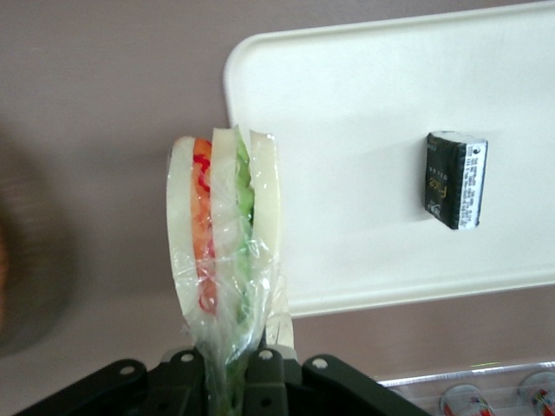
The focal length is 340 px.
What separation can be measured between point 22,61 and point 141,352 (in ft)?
0.990

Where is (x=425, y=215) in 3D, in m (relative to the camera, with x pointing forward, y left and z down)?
(0.332, -0.144, 0.003)

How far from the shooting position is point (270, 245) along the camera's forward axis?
0.426 ft

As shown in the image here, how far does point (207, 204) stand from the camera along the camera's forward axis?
0.427 ft

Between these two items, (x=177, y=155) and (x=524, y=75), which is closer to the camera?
(x=177, y=155)

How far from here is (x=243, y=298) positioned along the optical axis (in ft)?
0.403

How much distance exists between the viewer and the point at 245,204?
0.434ft

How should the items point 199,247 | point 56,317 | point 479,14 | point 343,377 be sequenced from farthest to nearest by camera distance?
1. point 56,317
2. point 479,14
3. point 199,247
4. point 343,377

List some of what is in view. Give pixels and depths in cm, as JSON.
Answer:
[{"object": "tray", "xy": [347, 129], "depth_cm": 29.9}, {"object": "sandwich", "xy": [225, 225], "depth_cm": 12.8}]

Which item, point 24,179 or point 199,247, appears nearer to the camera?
point 199,247

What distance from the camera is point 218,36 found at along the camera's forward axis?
10.62 inches

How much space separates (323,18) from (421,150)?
143 millimetres

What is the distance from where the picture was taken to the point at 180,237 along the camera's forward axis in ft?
0.418

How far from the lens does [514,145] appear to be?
312mm

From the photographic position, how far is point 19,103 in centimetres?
27.9

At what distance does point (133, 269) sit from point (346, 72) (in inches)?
10.80

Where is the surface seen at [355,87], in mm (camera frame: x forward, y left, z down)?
(287, -65, -106)

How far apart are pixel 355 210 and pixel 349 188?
23mm
